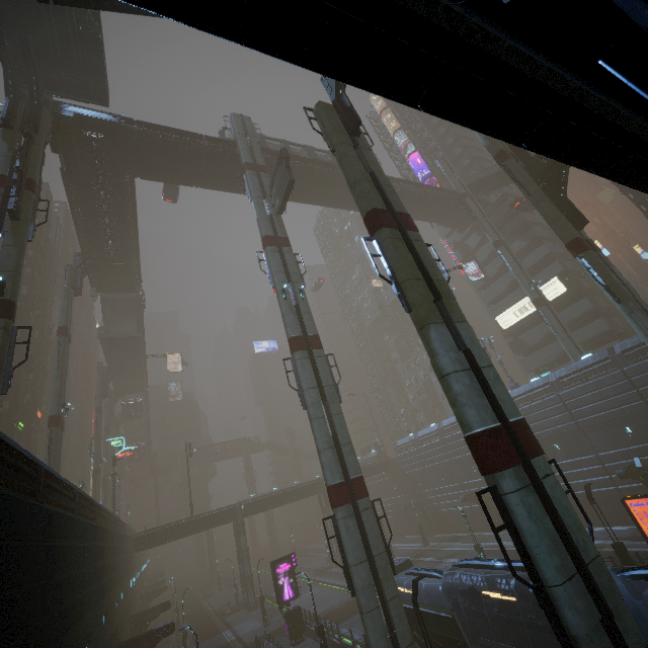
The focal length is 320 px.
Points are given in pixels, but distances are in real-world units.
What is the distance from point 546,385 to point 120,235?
163 feet

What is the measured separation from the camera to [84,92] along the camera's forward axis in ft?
79.8

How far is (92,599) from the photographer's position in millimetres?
15180

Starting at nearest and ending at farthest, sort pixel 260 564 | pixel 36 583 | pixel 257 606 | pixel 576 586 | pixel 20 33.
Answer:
pixel 576 586, pixel 36 583, pixel 20 33, pixel 257 606, pixel 260 564

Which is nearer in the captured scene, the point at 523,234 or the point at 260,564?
the point at 523,234

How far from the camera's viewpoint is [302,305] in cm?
2284

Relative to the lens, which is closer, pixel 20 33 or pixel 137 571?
pixel 20 33

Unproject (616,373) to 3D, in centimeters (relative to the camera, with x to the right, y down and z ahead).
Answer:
(2598, 437, 2881)

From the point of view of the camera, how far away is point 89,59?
23234 millimetres

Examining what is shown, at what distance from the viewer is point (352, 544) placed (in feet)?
52.4

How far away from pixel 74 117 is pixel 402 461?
58736mm

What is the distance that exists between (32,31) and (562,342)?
5145 centimetres

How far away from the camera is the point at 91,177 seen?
30172 millimetres

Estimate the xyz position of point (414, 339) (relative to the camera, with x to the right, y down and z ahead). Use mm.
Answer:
(19700, 3412, 70438)

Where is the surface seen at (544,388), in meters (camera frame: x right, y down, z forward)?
(23.49, 6.86, 34.56)

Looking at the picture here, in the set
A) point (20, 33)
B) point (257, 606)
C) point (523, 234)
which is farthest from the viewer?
point (523, 234)

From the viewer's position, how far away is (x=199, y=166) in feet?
106

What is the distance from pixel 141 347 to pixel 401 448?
46.6 metres

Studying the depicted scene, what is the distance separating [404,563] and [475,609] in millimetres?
5890

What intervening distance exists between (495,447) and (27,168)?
28.4 meters

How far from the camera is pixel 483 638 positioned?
581 inches

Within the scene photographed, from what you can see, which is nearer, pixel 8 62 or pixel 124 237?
pixel 8 62

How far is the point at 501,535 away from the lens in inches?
1490
